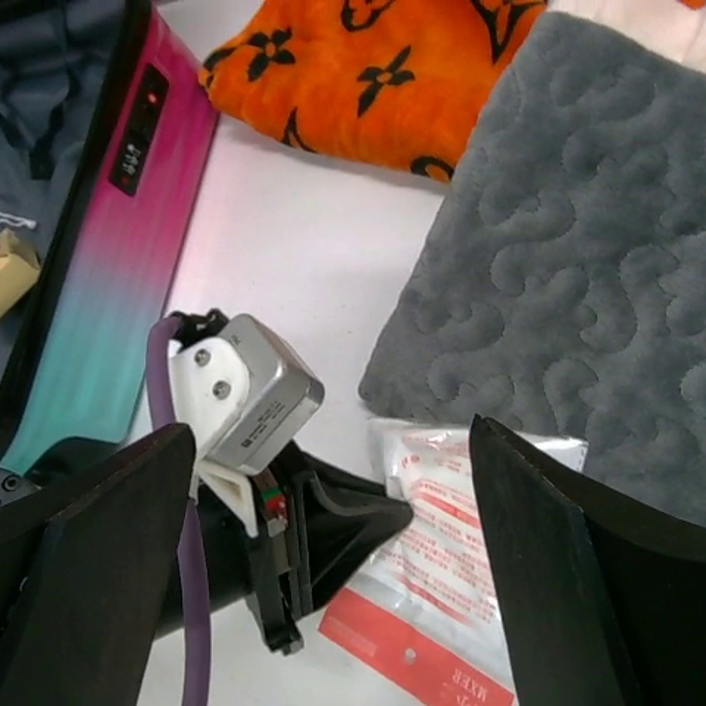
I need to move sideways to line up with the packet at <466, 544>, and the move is 6.4 cm right.
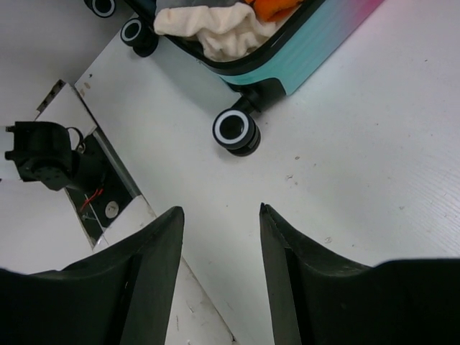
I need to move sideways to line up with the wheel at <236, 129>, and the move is 1.2 cm right.
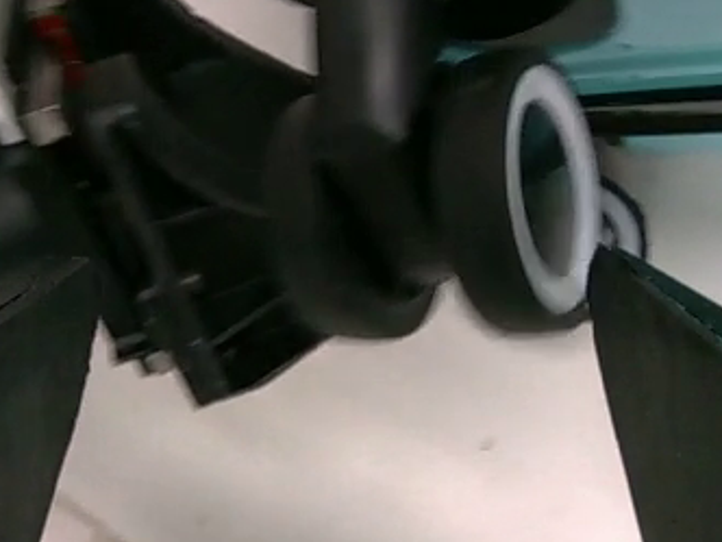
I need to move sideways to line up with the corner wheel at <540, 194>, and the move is 4.0 cm right.
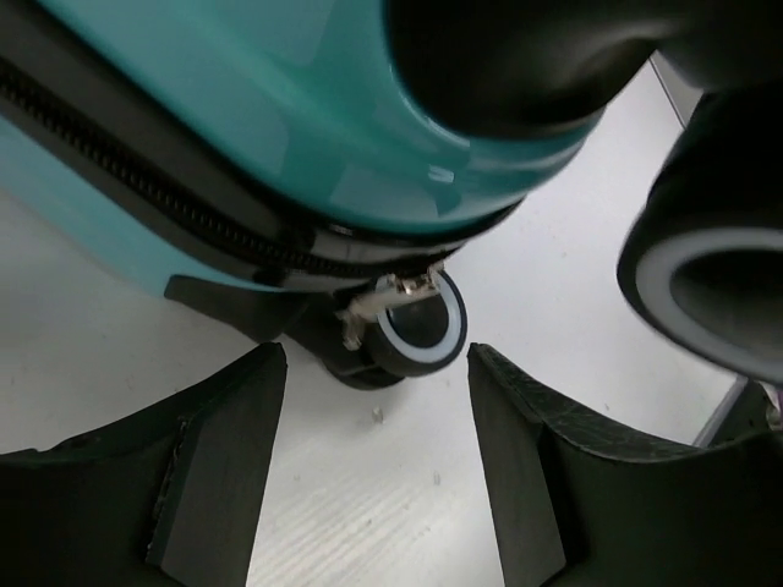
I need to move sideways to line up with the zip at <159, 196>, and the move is 3.9 cm left.
